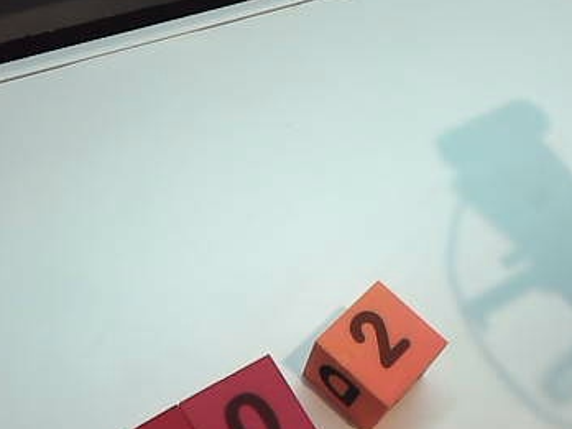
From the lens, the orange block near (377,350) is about 37.6 centimetres away.
